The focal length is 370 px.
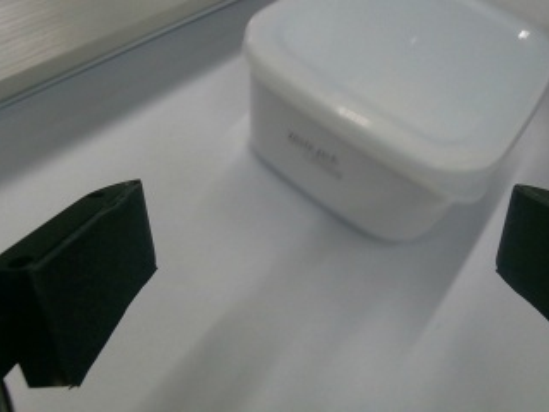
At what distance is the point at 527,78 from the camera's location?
0.479 ft

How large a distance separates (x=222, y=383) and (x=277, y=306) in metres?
0.04

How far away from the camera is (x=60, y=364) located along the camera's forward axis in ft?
0.22

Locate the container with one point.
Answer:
(398, 110)

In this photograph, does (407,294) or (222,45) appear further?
(222,45)

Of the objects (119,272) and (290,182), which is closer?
(119,272)

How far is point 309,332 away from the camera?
146mm

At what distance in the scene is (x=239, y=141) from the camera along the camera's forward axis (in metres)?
0.20

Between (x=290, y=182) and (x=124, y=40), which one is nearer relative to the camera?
(x=290, y=182)

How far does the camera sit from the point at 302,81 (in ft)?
0.43

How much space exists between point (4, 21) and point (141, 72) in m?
0.07

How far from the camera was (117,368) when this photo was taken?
0.438ft

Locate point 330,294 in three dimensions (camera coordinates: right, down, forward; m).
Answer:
(0.024, 0.037, 0.155)

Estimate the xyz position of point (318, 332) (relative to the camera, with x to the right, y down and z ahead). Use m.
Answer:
(0.018, 0.050, 0.146)

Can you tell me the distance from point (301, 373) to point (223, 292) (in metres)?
0.04

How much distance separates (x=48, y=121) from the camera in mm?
194

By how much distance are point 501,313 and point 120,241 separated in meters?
0.16

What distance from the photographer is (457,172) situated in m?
0.12
